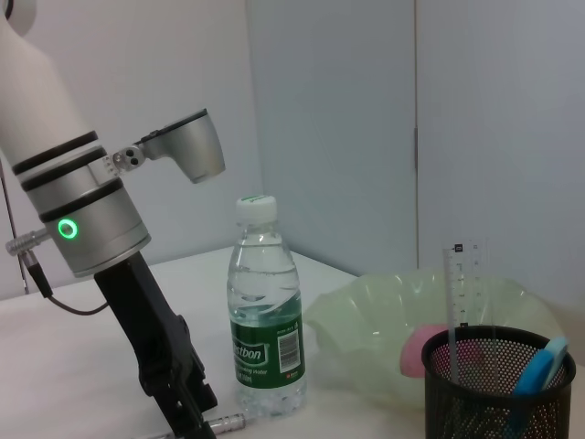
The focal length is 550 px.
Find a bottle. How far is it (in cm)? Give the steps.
Location: (262, 276)
Opposite edges: (256, 196), (273, 415)
Size in pixels = √((273 - 256)² + (415 - 196)²) = 220 px
Physical size ≈ 17.9 cm
Depth = focal length · physical size / size in pixels = 550 · 17.9 / 220 = 44.8 cm
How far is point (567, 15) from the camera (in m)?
0.445
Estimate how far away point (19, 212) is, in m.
0.766
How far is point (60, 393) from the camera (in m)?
0.515
